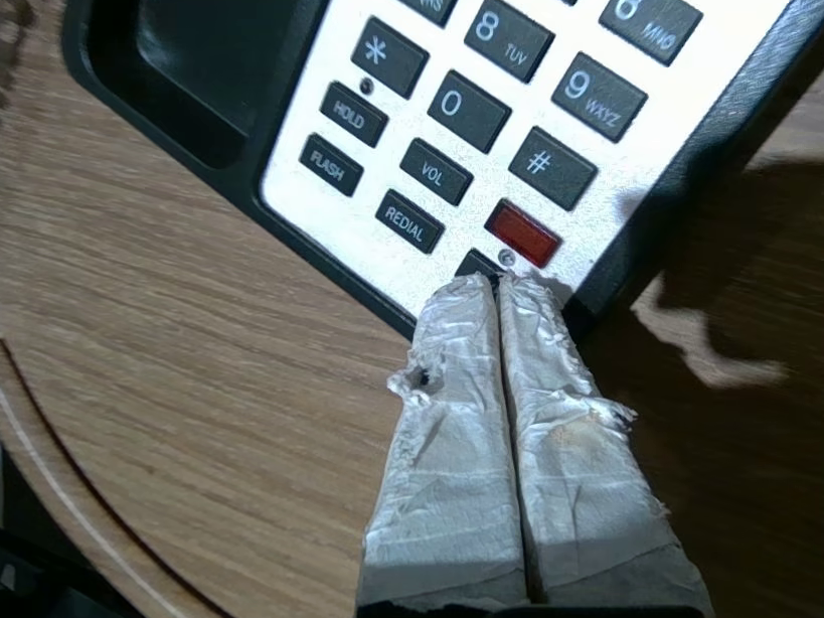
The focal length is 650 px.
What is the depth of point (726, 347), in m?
0.147
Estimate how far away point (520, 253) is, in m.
0.123
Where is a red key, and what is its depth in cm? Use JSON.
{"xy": [524, 232], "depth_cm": 12.1}
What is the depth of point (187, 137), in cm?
15.1
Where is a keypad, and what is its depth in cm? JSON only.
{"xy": [495, 83], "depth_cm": 11.4}
